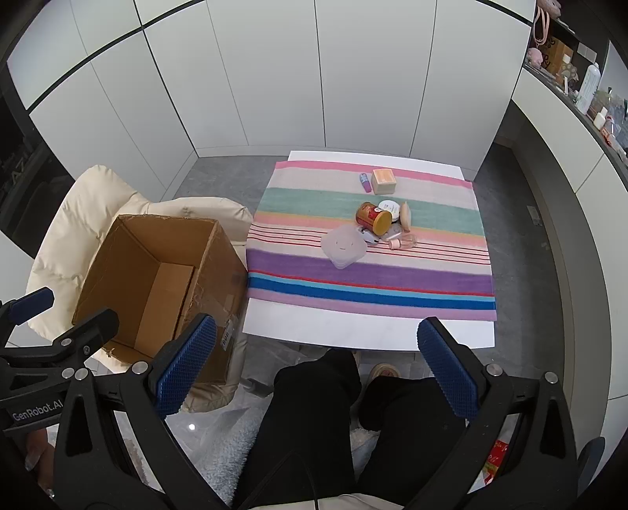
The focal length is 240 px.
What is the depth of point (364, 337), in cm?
44.0
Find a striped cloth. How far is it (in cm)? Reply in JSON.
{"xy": [369, 275], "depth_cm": 50.0}
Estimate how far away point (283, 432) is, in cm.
27.1
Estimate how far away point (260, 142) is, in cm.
131.3
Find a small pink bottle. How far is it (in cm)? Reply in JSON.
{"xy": [402, 243], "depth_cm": 51.9}
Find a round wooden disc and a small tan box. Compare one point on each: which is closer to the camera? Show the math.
Round wooden disc: at (405, 215), depth ≈ 50.6 cm
Small tan box: at (384, 181), depth ≈ 56.7 cm
Depths: 50.6 < 56.7
Answer: round wooden disc
